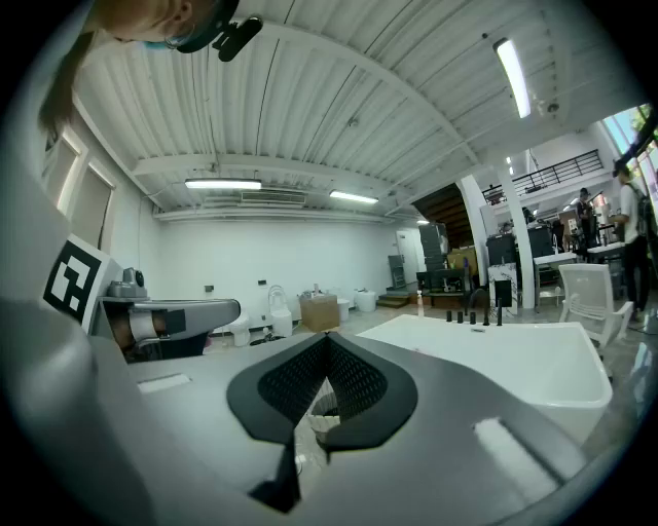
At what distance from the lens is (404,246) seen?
5.498 m

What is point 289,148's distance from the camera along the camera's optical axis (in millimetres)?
1910

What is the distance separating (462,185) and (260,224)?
456.6 centimetres

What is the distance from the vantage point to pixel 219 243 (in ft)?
9.400

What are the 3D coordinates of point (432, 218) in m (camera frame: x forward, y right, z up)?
(4.018, 2.994, 1.126)

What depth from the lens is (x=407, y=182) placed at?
3.128m

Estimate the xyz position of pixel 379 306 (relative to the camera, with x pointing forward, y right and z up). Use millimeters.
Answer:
(4053, 1365, -1379)

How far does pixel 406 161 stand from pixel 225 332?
4.838 metres

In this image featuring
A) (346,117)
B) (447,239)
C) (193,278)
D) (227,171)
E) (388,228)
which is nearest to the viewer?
(346,117)

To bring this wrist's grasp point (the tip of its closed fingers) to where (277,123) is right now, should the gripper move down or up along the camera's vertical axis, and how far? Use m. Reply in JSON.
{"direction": "up", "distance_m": 1.635}

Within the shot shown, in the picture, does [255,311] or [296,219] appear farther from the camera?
[296,219]

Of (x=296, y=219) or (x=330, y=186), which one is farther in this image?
(x=296, y=219)

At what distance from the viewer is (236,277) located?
2942 millimetres

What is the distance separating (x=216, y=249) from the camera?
2826mm

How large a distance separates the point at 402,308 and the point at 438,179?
3.073 meters

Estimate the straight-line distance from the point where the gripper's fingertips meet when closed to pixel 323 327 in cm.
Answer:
301.3

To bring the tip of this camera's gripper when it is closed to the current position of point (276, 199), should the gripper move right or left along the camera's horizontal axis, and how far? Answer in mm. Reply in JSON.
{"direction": "left", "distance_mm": 1047}

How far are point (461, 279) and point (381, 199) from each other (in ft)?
9.076

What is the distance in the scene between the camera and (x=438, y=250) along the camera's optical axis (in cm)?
323.8

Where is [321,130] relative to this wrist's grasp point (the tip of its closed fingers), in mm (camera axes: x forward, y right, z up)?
(1567, -108, 1667)

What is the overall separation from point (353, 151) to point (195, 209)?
3.054 m

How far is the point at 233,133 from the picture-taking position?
1424 mm

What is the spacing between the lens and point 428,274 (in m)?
2.877

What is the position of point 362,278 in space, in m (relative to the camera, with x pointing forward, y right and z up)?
(4.364, 0.921, -0.639)

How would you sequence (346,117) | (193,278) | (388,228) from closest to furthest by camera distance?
(346,117), (193,278), (388,228)

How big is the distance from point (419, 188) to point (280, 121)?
3.189 m

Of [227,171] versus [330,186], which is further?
[330,186]
